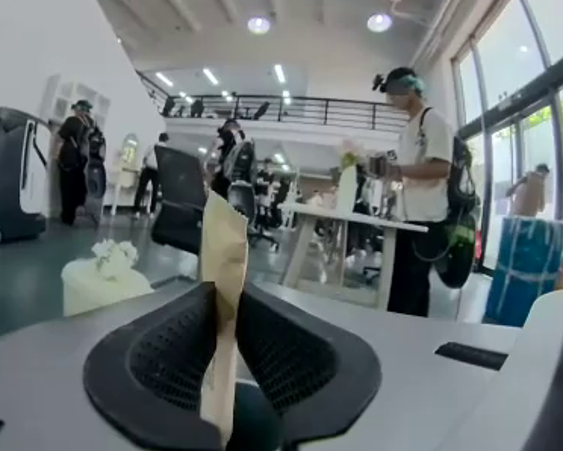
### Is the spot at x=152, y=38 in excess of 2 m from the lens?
yes

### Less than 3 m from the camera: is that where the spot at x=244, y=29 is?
no

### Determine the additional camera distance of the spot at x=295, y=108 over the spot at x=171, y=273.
approx. 4.20 m

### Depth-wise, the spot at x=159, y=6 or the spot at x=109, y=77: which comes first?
the spot at x=109, y=77

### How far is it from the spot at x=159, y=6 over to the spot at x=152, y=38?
approx. 1.58 m

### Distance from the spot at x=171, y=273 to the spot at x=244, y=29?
approx. 7.01 m

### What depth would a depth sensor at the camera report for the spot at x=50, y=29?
approx. 1.15 m

